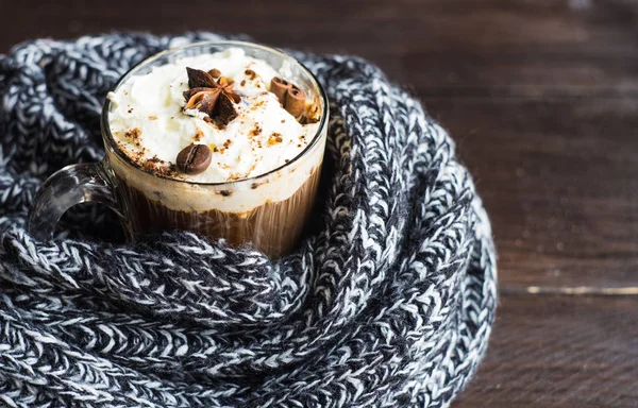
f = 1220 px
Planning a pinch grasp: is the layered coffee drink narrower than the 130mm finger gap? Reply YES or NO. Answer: YES
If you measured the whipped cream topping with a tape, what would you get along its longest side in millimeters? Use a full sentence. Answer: In the real world, the longest dimension of the whipped cream topping is about 78mm.
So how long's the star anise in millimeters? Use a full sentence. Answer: End to end, the star anise spans about 26mm.
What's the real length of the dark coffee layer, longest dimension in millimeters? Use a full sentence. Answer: At its longest, the dark coffee layer measures roughly 70mm.
